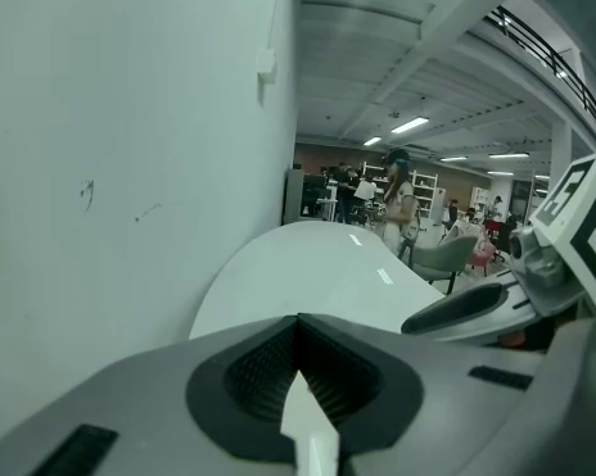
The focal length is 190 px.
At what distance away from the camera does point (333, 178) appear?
15.000ft

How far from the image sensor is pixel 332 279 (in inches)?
18.84

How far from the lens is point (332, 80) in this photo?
2420 mm

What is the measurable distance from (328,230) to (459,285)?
276.4 cm

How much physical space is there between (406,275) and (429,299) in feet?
0.40

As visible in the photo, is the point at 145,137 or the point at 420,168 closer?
the point at 145,137

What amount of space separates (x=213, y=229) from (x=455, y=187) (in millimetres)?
5800

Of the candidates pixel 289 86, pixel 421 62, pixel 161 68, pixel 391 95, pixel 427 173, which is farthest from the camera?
pixel 427 173

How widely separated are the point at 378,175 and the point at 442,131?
1815 mm

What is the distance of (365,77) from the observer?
220.9cm

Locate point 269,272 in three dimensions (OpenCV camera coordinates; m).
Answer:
(-0.071, 0.086, 0.474)

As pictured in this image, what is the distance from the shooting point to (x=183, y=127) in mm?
218

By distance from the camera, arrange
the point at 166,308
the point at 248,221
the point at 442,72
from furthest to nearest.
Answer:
the point at 442,72 > the point at 248,221 > the point at 166,308

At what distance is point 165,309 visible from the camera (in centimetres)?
23.5

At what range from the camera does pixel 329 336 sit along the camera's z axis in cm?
8.0

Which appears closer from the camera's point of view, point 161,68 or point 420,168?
point 161,68

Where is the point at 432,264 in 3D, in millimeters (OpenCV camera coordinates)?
(879, 190, 1140)

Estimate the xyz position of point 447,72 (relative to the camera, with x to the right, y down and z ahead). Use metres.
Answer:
(1.961, -2.084, 1.624)

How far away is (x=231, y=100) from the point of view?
0.34m

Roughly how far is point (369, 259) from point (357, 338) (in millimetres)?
579

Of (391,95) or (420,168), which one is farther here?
(420,168)

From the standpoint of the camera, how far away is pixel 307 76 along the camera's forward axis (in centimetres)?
237.0

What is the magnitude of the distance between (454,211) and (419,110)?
2.61 m
